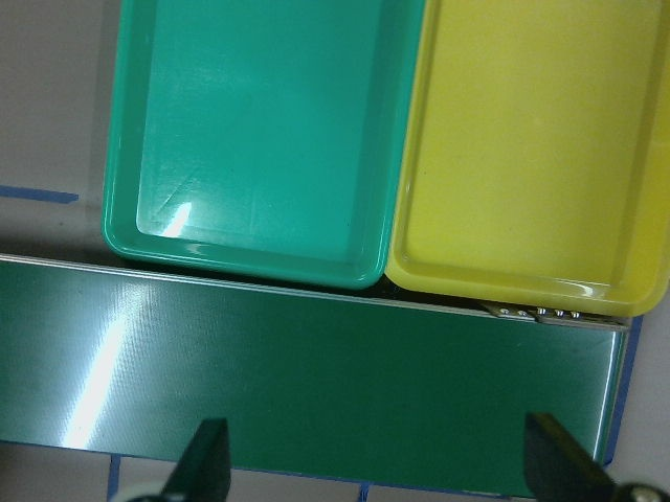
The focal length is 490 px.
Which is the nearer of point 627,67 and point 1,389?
point 1,389

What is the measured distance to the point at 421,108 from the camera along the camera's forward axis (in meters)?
0.442

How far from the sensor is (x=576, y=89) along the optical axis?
44.5 centimetres

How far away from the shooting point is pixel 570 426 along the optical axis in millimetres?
409

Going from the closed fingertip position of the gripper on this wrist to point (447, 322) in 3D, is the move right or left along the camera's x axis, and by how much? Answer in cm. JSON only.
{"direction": "right", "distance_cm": 7.8}

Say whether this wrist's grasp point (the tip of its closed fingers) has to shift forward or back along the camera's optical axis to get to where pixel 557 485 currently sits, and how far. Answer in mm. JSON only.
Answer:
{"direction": "back", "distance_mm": 36}

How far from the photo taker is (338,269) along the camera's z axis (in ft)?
1.443

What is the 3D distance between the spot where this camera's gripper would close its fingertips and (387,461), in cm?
27.7

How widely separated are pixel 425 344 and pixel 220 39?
0.321 metres

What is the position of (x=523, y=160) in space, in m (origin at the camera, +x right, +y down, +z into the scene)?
(0.173, -0.084, 0.451)

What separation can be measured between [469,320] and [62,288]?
1.077 feet

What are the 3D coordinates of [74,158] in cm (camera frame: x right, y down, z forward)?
(-23.9, -8.5, 44.3)

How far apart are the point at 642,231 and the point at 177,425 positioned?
447mm

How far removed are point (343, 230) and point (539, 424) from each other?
1.068 feet

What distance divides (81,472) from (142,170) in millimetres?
299

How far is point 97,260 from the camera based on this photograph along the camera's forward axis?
0.453 m

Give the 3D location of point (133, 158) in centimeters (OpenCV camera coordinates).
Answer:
(-18.2, -8.3, 43.5)

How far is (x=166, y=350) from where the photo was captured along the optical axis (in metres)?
0.396

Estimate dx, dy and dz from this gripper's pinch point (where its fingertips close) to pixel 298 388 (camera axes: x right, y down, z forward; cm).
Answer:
(-4.3, 5.6, 24.1)

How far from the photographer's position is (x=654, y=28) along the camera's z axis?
0.440 metres

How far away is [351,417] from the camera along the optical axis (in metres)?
0.404

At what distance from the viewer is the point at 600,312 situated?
0.440m

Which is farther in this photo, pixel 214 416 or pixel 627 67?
pixel 627 67

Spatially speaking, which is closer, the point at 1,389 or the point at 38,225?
the point at 1,389

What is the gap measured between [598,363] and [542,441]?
319 millimetres
